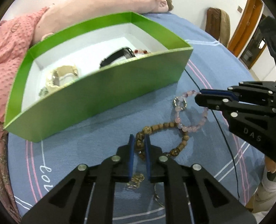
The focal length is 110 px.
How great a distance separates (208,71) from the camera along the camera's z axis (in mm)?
205

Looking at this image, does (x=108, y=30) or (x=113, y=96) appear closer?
(x=113, y=96)

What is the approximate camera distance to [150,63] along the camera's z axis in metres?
0.110

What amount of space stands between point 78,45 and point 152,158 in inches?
11.14

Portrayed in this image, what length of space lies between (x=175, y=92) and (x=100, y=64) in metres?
0.133

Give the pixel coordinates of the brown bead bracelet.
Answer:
[172,137]

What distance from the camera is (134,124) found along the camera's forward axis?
145 mm

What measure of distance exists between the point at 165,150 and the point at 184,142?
0.027 m

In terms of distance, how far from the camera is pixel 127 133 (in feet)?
0.456

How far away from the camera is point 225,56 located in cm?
25.6

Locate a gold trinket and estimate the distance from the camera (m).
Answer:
(135, 180), 0.105 m

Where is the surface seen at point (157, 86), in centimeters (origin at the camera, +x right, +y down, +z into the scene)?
(3.1, -3.9, 16.3)

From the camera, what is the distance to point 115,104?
0.149 m

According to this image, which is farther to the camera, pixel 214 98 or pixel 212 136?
pixel 212 136

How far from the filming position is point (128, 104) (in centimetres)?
15.7

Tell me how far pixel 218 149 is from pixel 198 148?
41 mm

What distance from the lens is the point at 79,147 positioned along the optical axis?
126 mm

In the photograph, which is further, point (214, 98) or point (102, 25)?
point (102, 25)

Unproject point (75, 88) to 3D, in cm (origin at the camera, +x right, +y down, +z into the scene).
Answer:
(-5.8, -2.1, 8.9)
